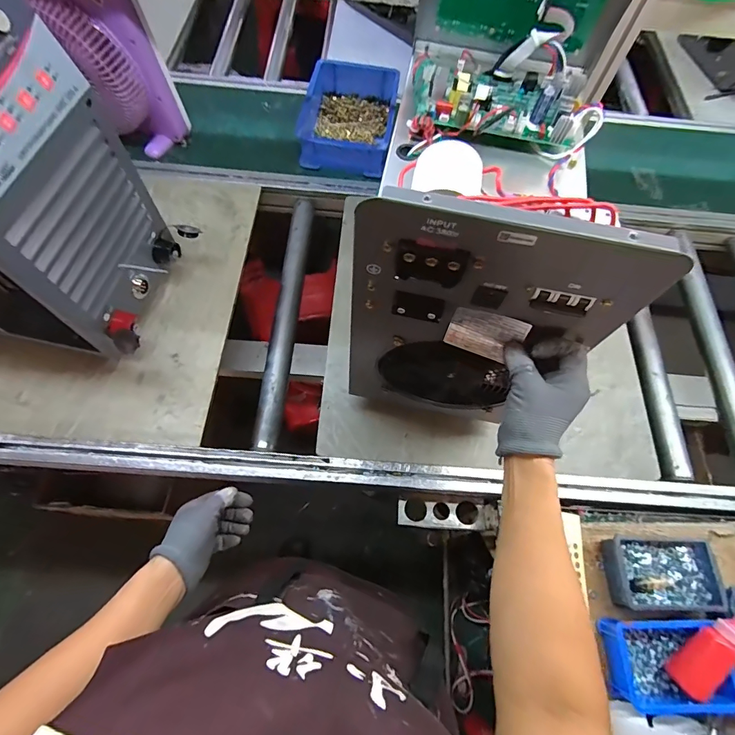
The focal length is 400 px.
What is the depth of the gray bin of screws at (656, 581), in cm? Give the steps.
Edges: (605, 575), (722, 583)
True size ≈ 17.1 cm
Size in the image = √((722 − 605)² + (583 − 575)²) = 117 px
Depth = focal length × true size ÷ size in the image = 400 × 17.1 ÷ 117 = 58.5 cm
